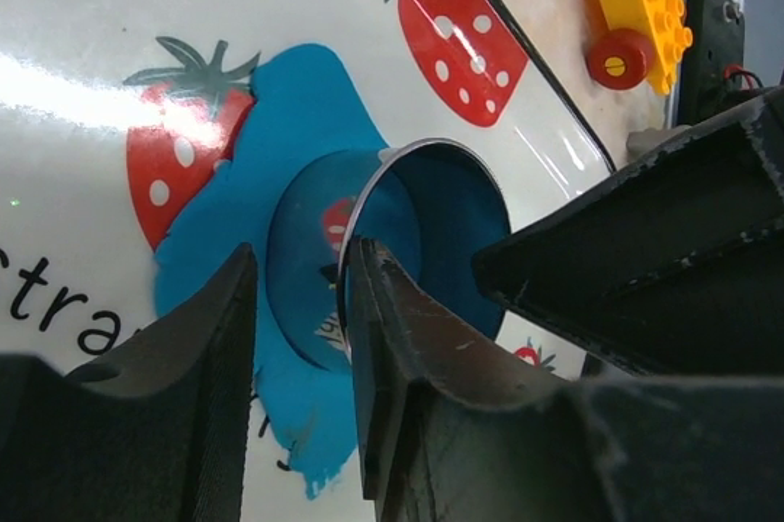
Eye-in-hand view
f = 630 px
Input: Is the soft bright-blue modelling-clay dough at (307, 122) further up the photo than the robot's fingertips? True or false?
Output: true
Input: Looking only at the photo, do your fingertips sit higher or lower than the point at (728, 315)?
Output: higher
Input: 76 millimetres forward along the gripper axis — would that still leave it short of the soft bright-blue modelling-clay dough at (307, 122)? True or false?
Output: false
